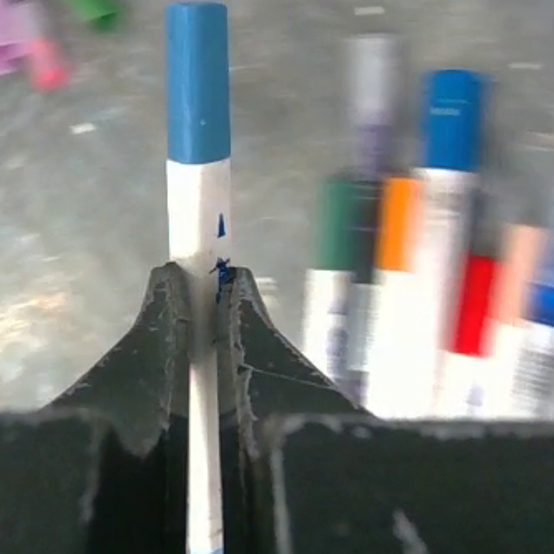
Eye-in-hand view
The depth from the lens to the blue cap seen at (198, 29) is 5 inches.
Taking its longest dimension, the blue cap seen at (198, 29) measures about 1 inch.
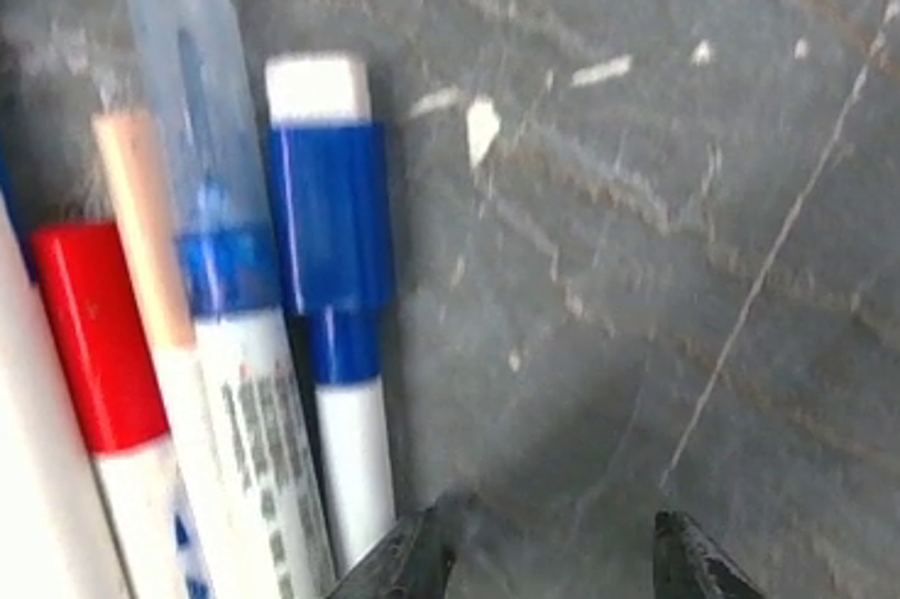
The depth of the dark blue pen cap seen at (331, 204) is 5 inches.
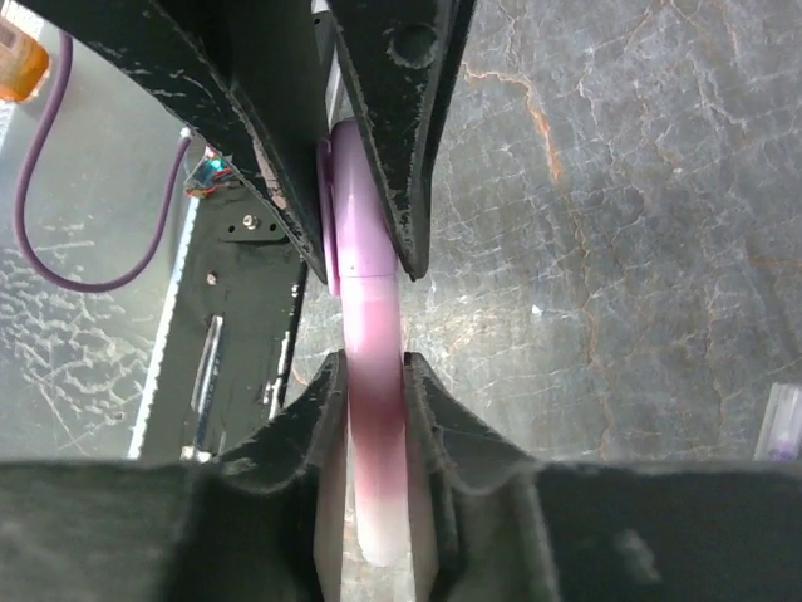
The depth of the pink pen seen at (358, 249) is 5 inches.
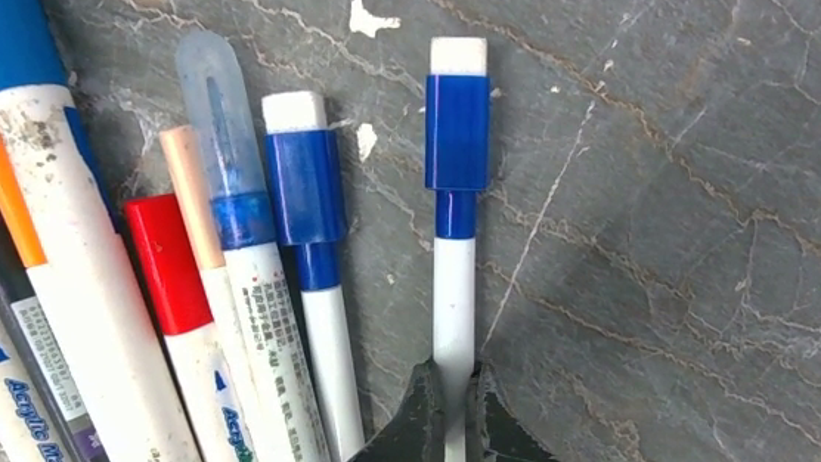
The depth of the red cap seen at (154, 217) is 5 inches.
